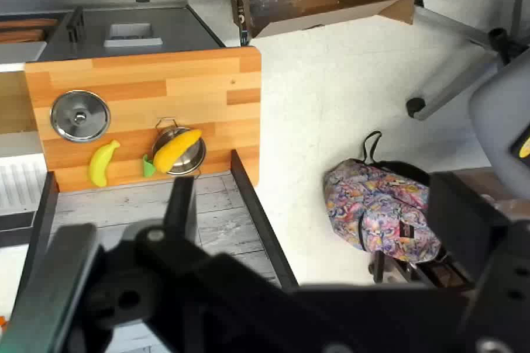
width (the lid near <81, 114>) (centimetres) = 9.3
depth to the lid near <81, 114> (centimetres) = 71.2
